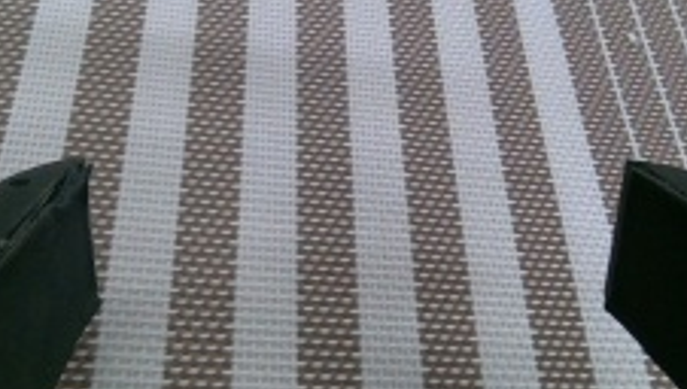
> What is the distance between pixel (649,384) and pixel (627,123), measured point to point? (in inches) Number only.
2.4
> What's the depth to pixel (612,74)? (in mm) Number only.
167
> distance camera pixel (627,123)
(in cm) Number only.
16.0
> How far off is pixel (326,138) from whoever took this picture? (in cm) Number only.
13.7
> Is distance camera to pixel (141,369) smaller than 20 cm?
yes
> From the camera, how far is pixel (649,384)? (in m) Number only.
0.131
